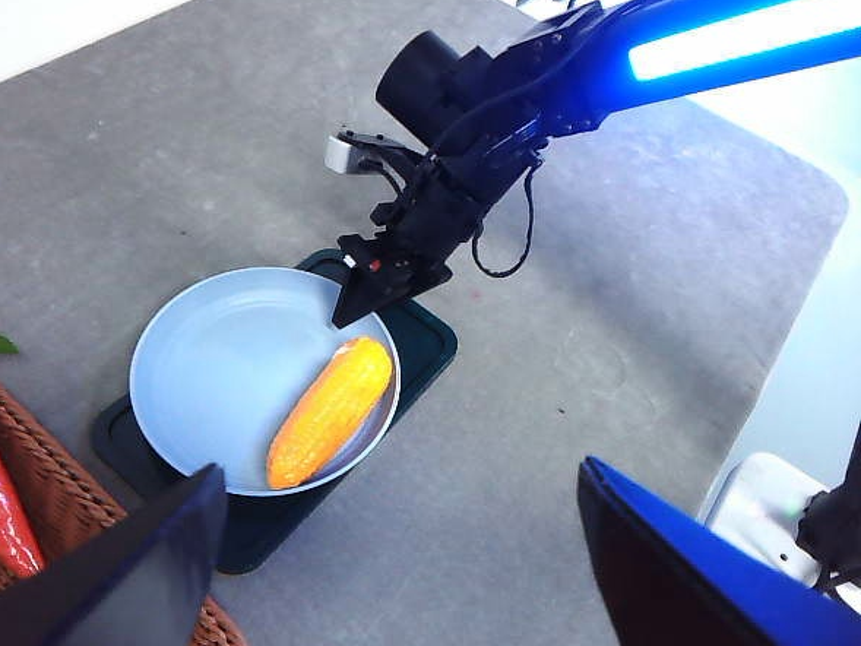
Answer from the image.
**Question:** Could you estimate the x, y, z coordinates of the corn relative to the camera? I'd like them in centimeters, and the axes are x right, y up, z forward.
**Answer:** (-5.1, -6.7, 48.6)

